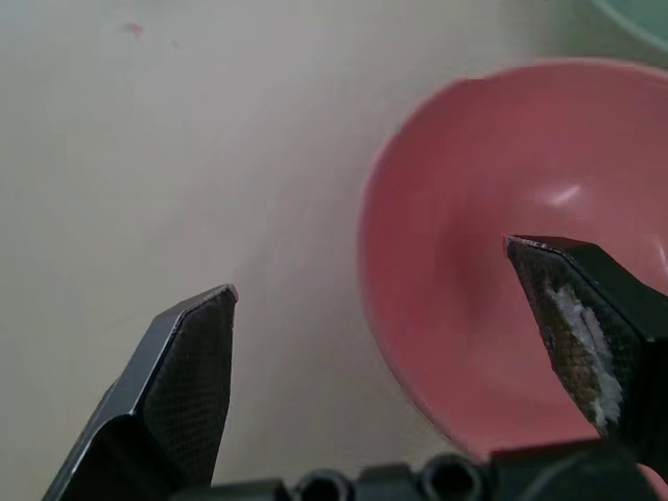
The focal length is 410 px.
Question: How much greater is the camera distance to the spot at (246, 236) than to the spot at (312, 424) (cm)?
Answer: 3.6

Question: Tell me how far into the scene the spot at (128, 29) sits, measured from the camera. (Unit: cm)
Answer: 23.7

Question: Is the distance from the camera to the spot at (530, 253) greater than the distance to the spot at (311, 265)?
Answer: no

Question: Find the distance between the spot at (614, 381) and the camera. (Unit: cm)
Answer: 6.6

